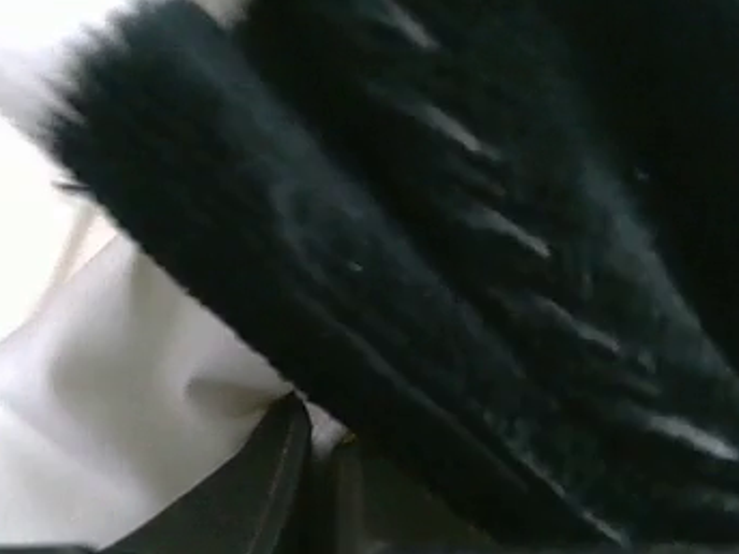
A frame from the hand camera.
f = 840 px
### Let me know the depth of pixel x=286, y=544.
The distance from the camera to pixel x=286, y=544 comes out to 7.9 centimetres.

### Depth comparison between pixel x=254, y=512 and pixel x=310, y=424: which is farther?
Between pixel x=310, y=424 and pixel x=254, y=512, the one that lies farther from the camera is pixel x=310, y=424.

### What's the depth to pixel x=95, y=340?
The z-distance from the camera to pixel x=95, y=340 is 15.1 centimetres.

### closer to camera: pixel x=31, y=458 or pixel x=263, y=486?
Of pixel x=31, y=458 and pixel x=263, y=486, the lower depth value goes to pixel x=263, y=486.

### Give me the depth of pixel x=93, y=353.
Pixel x=93, y=353 is at a depth of 15.1 centimetres.

### Determine the distance from pixel x=95, y=340 to pixel x=263, y=486.
The estimated distance from pixel x=263, y=486 to pixel x=95, y=340 is 6.7 centimetres.

